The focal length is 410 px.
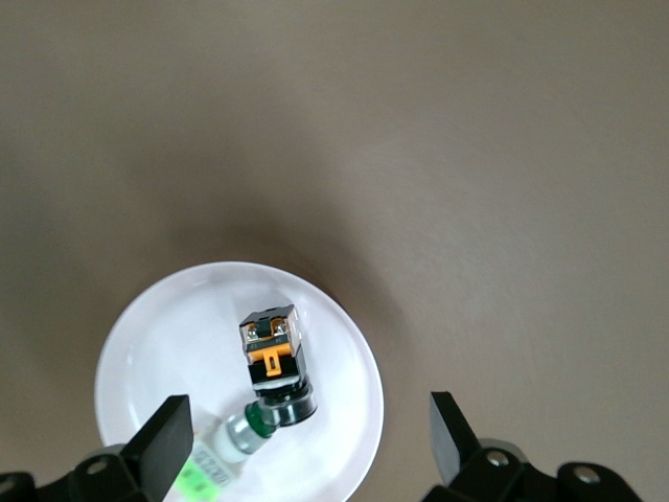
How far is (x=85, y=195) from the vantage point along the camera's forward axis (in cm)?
26.5

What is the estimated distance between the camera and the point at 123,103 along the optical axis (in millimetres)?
258

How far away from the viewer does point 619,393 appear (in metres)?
0.260

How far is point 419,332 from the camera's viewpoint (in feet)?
0.862

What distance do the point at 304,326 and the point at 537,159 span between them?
17.9 cm

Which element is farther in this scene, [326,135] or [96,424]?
[96,424]

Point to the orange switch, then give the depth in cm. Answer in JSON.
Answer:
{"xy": [273, 355], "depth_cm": 22.9}

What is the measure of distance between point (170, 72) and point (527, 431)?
0.328 m

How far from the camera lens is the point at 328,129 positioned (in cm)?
25.3

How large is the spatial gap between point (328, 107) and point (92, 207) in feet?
0.552

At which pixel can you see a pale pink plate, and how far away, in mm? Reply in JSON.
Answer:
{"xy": [146, 346], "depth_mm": 264}

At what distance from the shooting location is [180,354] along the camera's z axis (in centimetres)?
26.6

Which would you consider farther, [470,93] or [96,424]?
[96,424]

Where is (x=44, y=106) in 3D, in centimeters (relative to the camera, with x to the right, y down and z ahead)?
(-19.0, -9.5, 26.0)

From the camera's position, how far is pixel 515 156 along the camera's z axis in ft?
0.818

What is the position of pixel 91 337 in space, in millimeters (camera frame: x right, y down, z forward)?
(-167, 58, 274)

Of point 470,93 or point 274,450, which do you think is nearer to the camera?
point 470,93

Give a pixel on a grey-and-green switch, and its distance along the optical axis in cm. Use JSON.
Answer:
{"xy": [226, 449], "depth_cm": 24.7}

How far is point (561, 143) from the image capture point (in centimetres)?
24.7

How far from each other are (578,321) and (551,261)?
0.043 meters
